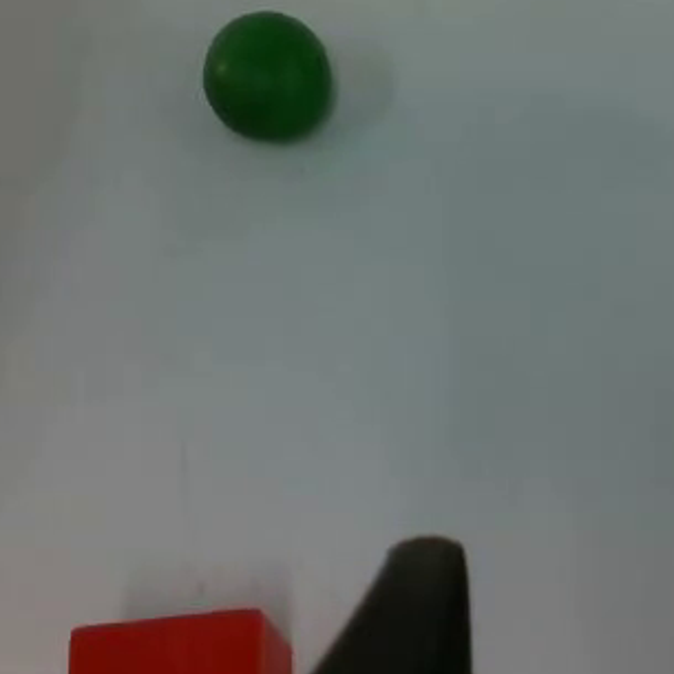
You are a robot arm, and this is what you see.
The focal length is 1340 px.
required jaw opening for the green ball seen at 268,76	4.3 cm
